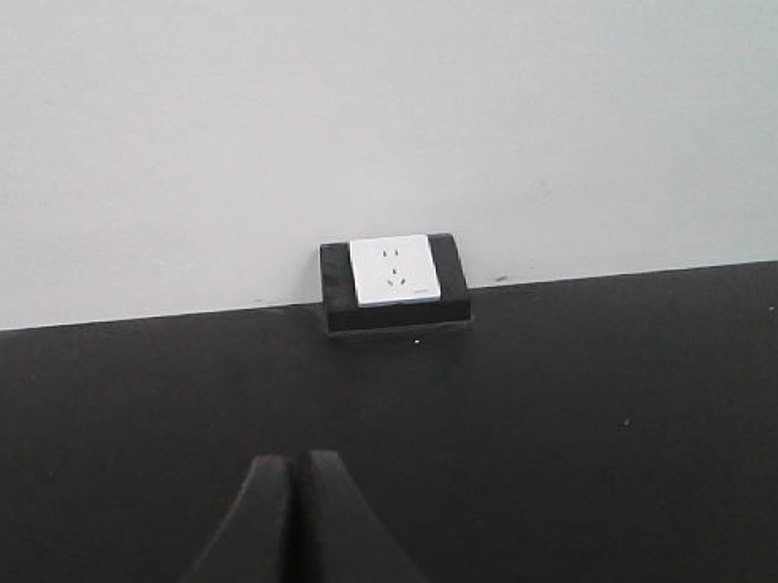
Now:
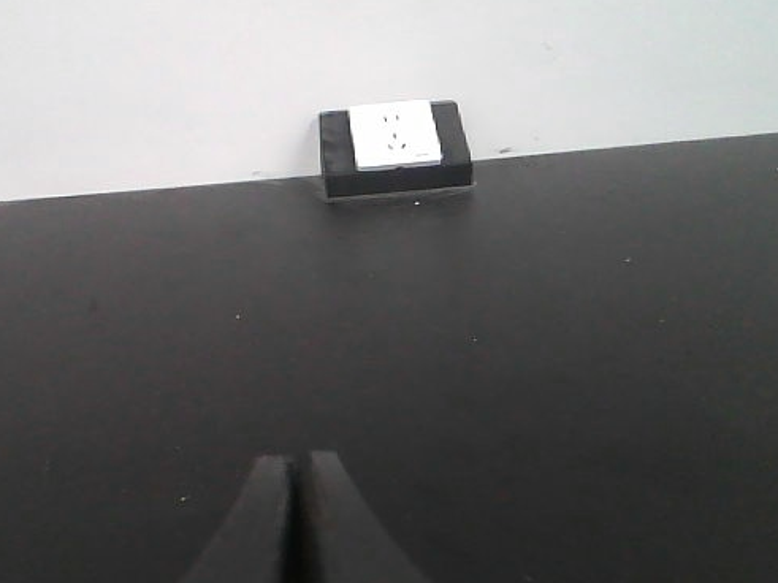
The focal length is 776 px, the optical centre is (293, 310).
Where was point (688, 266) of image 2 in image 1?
[686, 430]
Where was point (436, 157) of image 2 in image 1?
[435, 294]
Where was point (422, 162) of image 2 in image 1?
[421, 298]
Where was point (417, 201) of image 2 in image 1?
[417, 339]
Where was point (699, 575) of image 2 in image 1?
out of view
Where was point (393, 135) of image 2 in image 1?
[393, 271]
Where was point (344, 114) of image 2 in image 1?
[344, 247]
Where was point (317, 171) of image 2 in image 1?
[319, 299]
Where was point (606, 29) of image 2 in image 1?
[596, 167]
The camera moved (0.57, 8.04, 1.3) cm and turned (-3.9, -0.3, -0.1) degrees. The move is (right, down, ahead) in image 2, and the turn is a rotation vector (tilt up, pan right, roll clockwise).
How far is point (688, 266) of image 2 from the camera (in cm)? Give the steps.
Match in image 1: (686, 430)
Lens distortion: small
Corrected for the turn = (686, 430) rotated by (3.9, 0.3, 0.1) degrees = (688, 377)
Disparity in y = 377 - 266 = 111 px
Pixels from centre = 377 - 310 = 67 px
Depth = (focal length · move down - pixels from centre · move ahead) / disparity = (776 · 8.04 - 67 · 1.3) / 111 = (6239.04 - 87.1) / 111 = 6151.94 / 111 = 55.4 cm
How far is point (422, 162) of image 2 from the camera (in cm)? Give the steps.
Match in image 1: (421, 298)
Lens distortion: small
Corrected for the turn = (421, 298) rotated by (3.9, 0.3, 0.1) degrees = (426, 245)
Disparity in y = 245 - 162 = 83 px
Pixels from centre = 245 - 310 = -65 px
Depth = (focal length · move down - pixels from centre · move ahead) / disparity = (776 · 8.04 - (-65) · 1.3) / 83 = (6239.04 - (-84.5)) / 83 = 6323.54 / 83 = 76.2 cm
